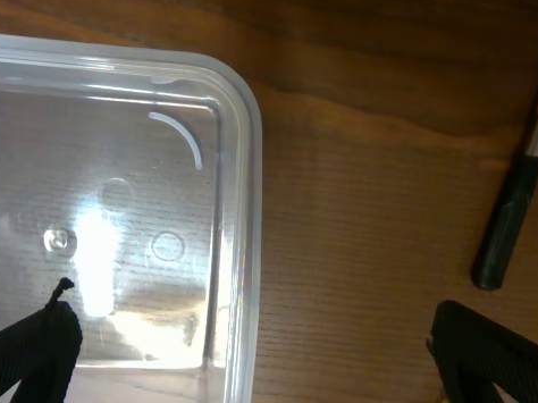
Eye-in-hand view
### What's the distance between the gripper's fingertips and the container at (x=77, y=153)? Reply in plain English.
Measured from the fingertips, the container at (x=77, y=153) is 14.8 cm away.

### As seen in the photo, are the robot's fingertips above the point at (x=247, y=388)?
Yes.

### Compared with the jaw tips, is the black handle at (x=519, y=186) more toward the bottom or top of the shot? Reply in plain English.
The black handle at (x=519, y=186) is closer to the top edge than the jaw tips.

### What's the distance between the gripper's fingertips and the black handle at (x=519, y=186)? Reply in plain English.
Measured from the fingertips, the black handle at (x=519, y=186) is 19.3 cm away.

